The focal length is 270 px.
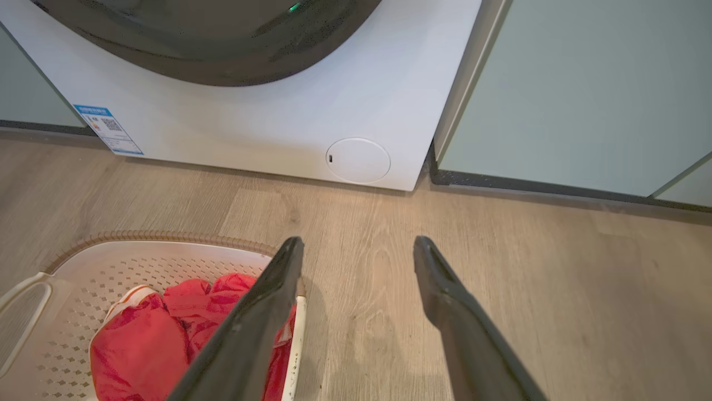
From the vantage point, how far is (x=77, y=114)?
0.467 m

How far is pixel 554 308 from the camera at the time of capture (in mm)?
444

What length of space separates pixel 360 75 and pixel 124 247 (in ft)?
1.144

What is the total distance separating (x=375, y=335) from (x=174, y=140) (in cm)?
46.6

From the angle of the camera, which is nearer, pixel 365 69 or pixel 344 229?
pixel 365 69

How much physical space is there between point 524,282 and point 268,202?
47.7cm

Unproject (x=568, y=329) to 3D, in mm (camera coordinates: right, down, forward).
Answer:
(339, 207, 425)

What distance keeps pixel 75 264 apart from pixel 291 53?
33.6 centimetres

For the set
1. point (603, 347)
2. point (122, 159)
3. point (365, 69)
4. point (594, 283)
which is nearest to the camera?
point (365, 69)

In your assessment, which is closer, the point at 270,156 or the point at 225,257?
the point at 225,257

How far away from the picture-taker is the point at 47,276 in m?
0.278

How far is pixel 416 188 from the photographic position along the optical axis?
56.8cm

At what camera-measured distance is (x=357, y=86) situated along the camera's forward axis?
1.160ft

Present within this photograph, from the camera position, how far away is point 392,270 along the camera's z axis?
0.463 metres

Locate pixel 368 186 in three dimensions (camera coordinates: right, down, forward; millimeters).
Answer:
(28, -26, 559)

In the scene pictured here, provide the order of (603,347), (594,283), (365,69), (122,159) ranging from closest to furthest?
(365,69)
(603,347)
(594,283)
(122,159)

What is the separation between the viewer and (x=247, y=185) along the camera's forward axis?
541 mm

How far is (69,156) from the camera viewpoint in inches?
22.22

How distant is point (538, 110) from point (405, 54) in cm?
21.1

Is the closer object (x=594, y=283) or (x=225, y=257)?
(x=225, y=257)

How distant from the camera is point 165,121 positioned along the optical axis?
440 mm

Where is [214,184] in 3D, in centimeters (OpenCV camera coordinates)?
(-27.5, -3.0, 53.8)

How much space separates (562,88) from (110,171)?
0.795 m
